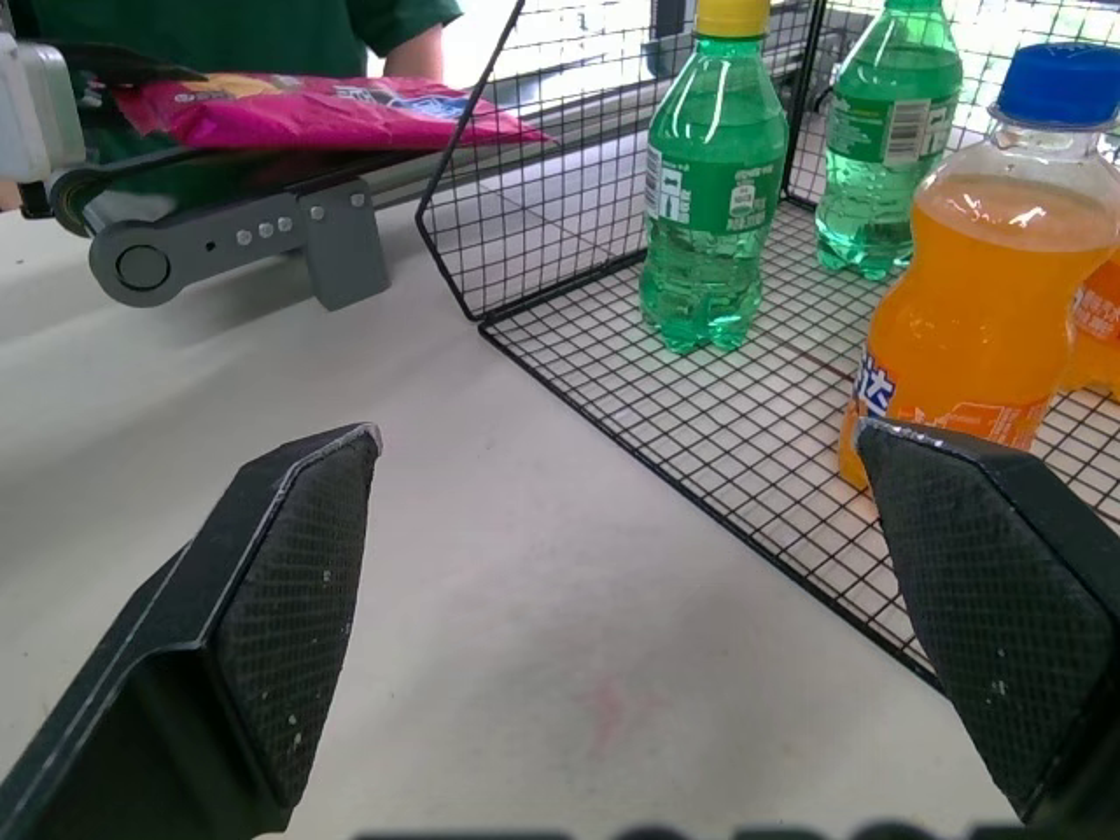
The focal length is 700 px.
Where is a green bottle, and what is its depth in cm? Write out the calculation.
Position in the image: (711, 186)
Endpoints: (647, 173), (781, 180)
Apparent size = sqrt((781 - 647)^2 + (180 - 173)^2) = 134 px
Actual size ≈ 5.9 cm
Depth = focal length * actual size / apparent size = 700 * 5.9 / 134 = 30.8 cm
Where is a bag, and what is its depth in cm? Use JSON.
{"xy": [317, 114], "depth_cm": 33.4}
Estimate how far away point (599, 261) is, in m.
0.43
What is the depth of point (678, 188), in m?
0.30
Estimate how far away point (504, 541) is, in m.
0.26
